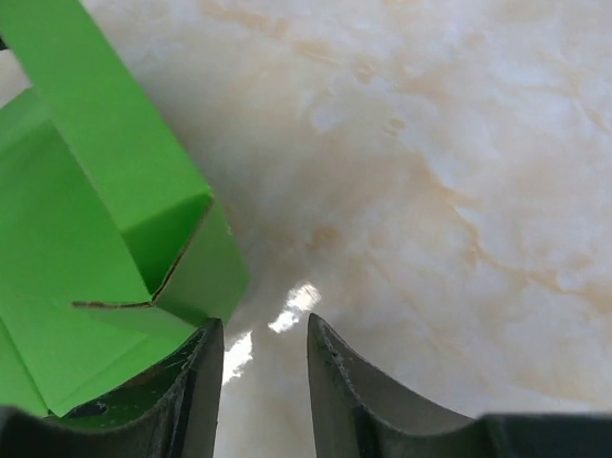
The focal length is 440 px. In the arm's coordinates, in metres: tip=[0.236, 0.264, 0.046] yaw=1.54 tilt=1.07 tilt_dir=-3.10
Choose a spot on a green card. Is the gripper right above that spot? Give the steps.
Green card: at (81, 251)
Where the gripper would land: (278, 332)
Offset right in the image ~ -0.087 m
Offset up in the image ~ 0.035 m
Image right, in the arm's axes = (cos(yaw), sin(yaw)) = (cos(1.54), sin(1.54)) = (0.031, 1.000)
Image up, in the arm's axes = (-sin(yaw), cos(yaw)) = (-1.000, 0.031)
Move = offset right * image right + offset up * image up = -0.087 * (0.031, 1.000) + 0.035 * (-1.000, 0.031) = (-0.038, -0.086) m
Target = tip + move = (0.236, 0.264) + (-0.038, -0.086) = (0.198, 0.178) m
Length of the move = sqrt((-0.038)**2 + (-0.086)**2) = 0.094 m
Lined up (within 0.02 m)? 0.094 >= 0.02, so no
